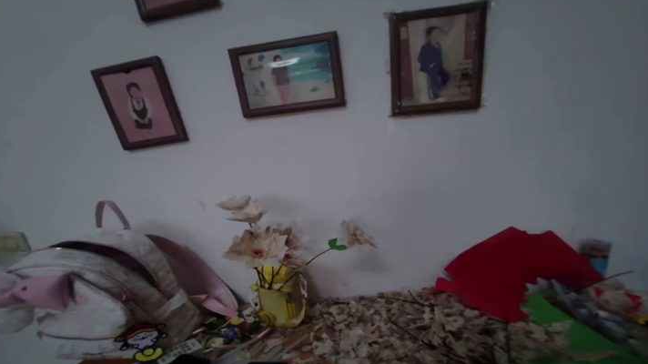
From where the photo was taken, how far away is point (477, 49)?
0.551 meters

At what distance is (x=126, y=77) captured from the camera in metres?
0.642

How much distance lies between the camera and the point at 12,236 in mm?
736

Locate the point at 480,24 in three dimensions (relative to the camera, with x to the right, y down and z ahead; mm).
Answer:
(255, -332, 549)

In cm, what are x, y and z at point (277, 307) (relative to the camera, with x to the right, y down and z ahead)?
(-9.5, 33.8, 52.3)

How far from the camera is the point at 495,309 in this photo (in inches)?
19.38

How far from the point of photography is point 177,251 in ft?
2.100

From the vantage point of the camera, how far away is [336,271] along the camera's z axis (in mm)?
628

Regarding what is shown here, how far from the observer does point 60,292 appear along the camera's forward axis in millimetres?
384

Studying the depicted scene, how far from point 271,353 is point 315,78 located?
676 millimetres

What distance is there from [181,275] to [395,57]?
74.3cm

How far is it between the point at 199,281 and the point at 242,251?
0.401 metres

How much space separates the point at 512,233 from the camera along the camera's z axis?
563mm

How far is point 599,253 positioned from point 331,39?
727 mm

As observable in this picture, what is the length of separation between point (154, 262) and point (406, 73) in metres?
0.655

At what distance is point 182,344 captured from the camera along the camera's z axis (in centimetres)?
47.2

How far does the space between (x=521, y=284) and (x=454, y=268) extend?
142 millimetres

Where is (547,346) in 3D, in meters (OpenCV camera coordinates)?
(0.362, 0.349, 0.396)
